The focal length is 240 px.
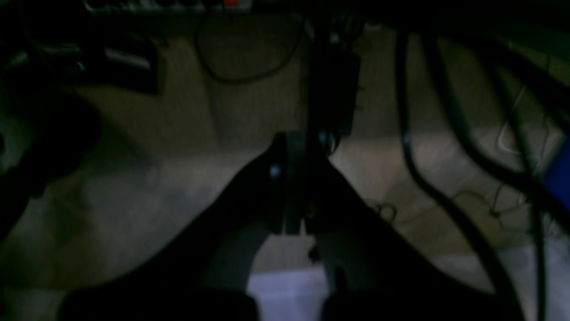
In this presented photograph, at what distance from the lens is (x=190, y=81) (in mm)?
477

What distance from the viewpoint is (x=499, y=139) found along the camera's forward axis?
2.004 ft

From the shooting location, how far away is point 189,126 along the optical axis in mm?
530

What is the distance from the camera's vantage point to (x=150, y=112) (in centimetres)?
50.9

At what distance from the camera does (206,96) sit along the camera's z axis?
495mm

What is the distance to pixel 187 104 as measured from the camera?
0.502m
